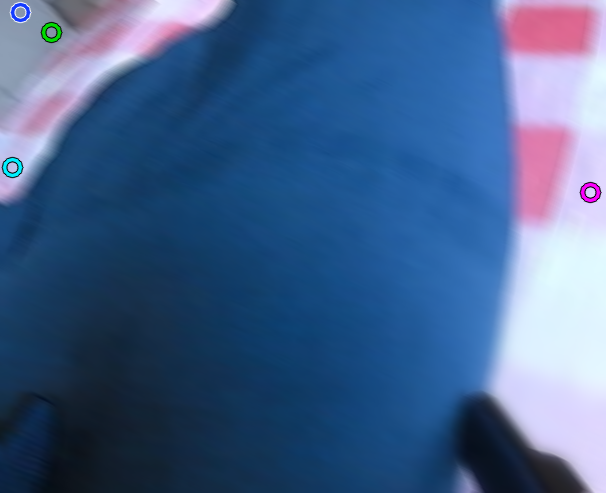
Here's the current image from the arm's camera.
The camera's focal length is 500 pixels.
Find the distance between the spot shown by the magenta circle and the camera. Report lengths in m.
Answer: ~0.19 metres
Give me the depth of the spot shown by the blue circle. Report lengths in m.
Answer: ~1.62 metres
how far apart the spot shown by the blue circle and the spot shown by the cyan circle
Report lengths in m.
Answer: ~1.65 metres
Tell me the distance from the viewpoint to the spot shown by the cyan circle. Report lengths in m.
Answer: ~0.48 metres
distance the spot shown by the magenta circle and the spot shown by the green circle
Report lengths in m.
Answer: ~2.12 metres
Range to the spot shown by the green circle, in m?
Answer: ~1.74 metres
